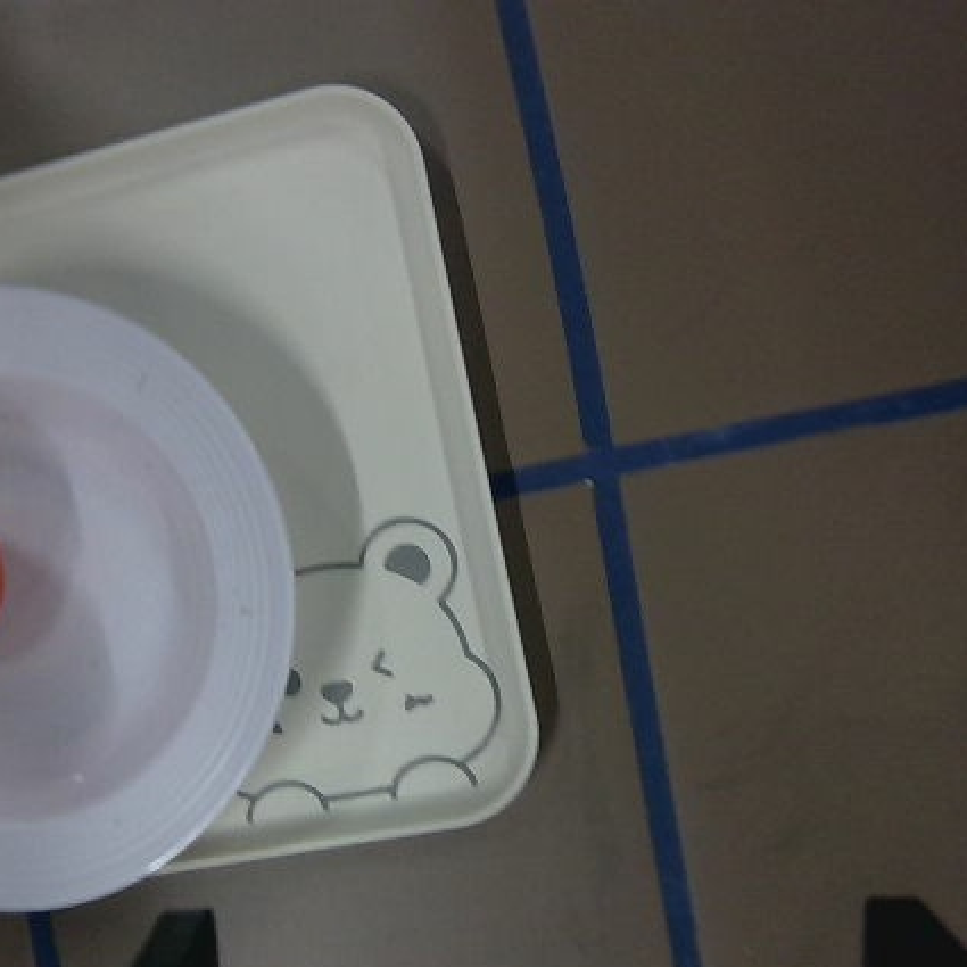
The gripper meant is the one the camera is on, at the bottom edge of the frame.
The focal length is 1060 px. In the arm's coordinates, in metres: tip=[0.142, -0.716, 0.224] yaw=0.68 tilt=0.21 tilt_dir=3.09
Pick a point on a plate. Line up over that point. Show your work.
Plate: at (110, 722)
Going straight down, the gripper lands at: (589, 724)
Error right in the image ≈ -0.181 m
Error up in the image ≈ 0.001 m
Image right, in the arm's axes = (cos(yaw), sin(yaw)) = (cos(0.68), sin(0.68)) = (0.778, 0.629)
Image up, in the arm's axes = (-sin(yaw), cos(yaw)) = (-0.629, 0.778)
Move = error right · image right + error up · image up = -0.181 · (0.778, 0.629) + 0.001 · (-0.629, 0.778) = (-0.141, -0.113) m
New position = tip + move = (0.142, -0.716) + (-0.141, -0.113) = (0.001, -0.829) m
Length of the move = √((-0.141)² + (-0.113)²) = 0.181 m
Lined up before moving (within 0.02 m)? 0.181 ≥ 0.02, so no
